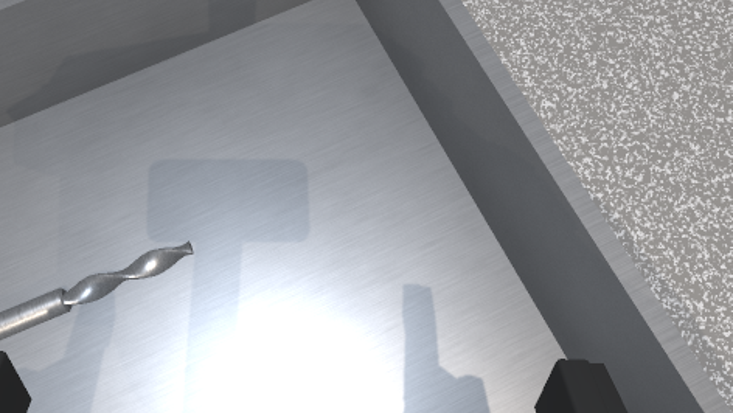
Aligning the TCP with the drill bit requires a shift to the left.
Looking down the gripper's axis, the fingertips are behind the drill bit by 7 cm.
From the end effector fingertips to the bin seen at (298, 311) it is 10 cm.
